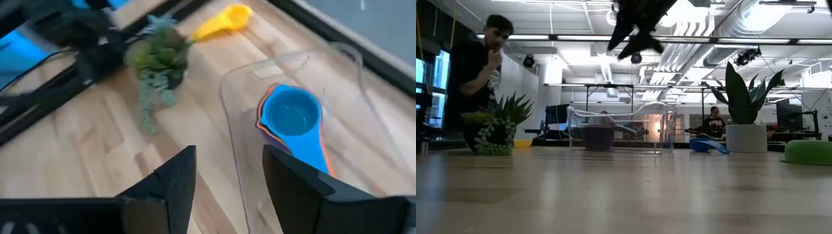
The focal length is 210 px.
Give me the range from the camera to the light blue cup at (292,113). Measure in mm. Tell me briefly.
Answer: About 315 mm.
Gripper needs to go left or right to reach the light blue cup at (292,113)? Tell me briefly.
Answer: right
